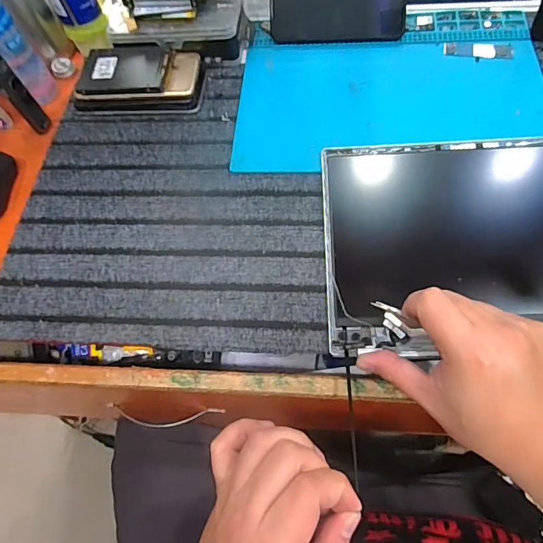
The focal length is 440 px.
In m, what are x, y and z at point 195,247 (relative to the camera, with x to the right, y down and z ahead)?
(-0.074, -0.025, 0.433)

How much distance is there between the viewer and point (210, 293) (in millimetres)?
410

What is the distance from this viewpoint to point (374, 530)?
1.283 ft

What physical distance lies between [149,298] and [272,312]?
0.117m

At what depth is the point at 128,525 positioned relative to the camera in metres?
0.545

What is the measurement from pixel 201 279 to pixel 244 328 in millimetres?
66

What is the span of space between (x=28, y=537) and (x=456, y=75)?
130.2cm

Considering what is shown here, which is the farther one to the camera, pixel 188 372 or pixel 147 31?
pixel 147 31

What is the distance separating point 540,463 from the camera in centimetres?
27.4

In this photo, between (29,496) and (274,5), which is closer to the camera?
(274,5)

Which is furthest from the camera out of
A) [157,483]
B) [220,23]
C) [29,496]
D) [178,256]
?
[29,496]

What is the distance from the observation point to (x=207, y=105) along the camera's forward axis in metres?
0.509

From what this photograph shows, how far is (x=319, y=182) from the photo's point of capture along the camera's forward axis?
1.467 feet

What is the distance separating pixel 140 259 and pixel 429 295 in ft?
0.907

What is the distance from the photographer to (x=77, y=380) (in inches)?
15.54

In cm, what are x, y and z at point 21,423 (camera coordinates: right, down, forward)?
(-63.8, 38.5, 118.0)

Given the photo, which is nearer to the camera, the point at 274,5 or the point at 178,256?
the point at 178,256

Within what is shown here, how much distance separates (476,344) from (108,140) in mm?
438

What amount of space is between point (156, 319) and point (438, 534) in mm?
309

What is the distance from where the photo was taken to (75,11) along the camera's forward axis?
51.7cm

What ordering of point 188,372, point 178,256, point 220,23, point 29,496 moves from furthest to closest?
point 29,496
point 220,23
point 178,256
point 188,372

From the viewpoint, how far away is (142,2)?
490mm

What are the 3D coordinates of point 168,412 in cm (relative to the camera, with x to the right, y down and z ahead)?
(-11.1, 15.3, 49.3)
